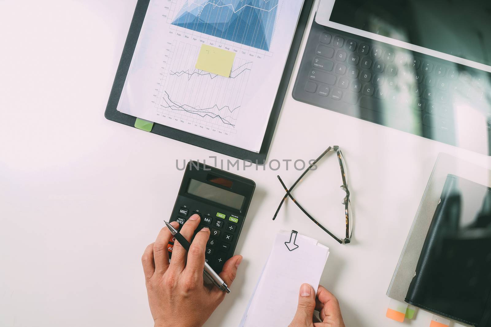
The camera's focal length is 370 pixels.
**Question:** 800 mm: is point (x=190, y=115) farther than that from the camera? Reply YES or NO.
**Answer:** NO

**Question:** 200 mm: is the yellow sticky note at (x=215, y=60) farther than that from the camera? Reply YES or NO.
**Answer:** YES

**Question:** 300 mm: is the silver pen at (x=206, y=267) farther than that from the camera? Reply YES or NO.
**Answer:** YES

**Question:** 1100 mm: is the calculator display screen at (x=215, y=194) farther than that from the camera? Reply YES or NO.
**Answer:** NO

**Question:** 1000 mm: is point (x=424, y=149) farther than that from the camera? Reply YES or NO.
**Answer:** NO

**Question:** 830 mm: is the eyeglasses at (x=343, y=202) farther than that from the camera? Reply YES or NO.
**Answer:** NO

